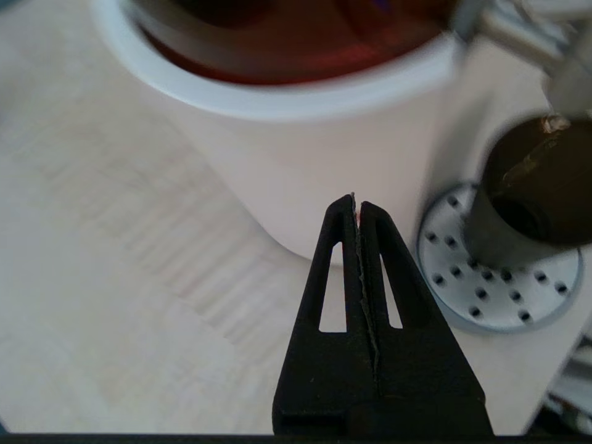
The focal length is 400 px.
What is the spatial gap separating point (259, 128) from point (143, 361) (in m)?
0.297

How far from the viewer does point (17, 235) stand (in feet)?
1.487

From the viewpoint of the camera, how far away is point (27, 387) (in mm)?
387

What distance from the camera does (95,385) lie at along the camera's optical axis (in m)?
0.374

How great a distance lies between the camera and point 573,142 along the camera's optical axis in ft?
0.712

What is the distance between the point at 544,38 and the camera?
13.9cm

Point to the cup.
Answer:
(551, 191)

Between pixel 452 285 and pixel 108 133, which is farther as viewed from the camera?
pixel 108 133

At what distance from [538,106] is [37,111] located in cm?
57.4

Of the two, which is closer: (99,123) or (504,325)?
(504,325)

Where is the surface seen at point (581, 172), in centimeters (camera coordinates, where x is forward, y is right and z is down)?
(22.9, 16.9, -2.9)

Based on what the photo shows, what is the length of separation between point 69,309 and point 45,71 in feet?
1.074

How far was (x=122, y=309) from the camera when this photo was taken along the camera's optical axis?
0.396m

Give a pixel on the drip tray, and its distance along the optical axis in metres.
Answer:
(501, 289), 0.291 metres

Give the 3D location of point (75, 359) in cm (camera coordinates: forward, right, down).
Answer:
(38.7, -20.8, 13.1)

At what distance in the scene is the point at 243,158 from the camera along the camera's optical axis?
19.5 centimetres

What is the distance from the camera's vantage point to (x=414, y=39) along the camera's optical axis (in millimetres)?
143

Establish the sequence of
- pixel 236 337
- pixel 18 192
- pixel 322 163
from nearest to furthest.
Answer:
1. pixel 322 163
2. pixel 236 337
3. pixel 18 192
